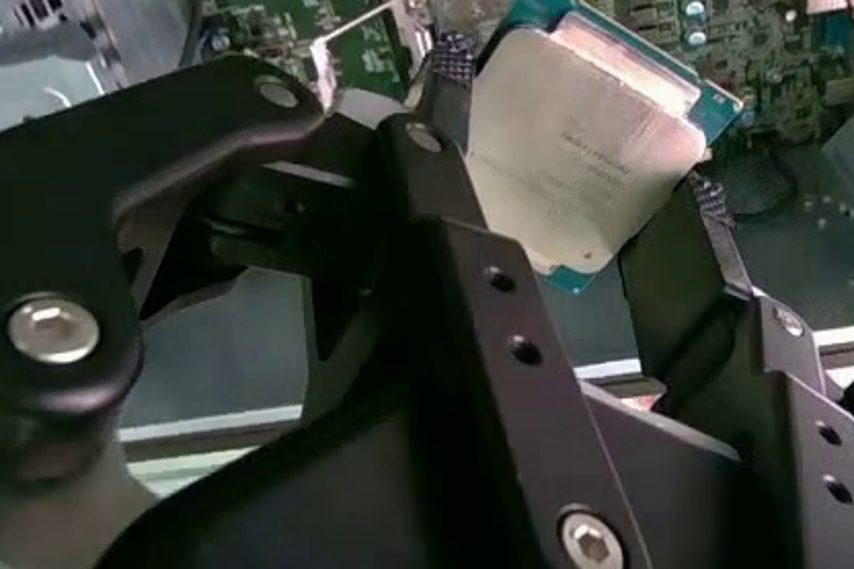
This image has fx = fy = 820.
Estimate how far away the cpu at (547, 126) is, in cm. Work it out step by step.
Actual span ≈ 4.2 cm
Endpoints: (474, 78), (662, 201)
Apparent span = √((662 − 474)² + (201 − 78)²) = 225 px
Depth = focal length × actual span / apparent span = 820 × 4.2 / 225 = 15.3 cm
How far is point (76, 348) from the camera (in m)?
0.062
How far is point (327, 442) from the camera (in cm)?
6.8
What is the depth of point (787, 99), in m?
0.407
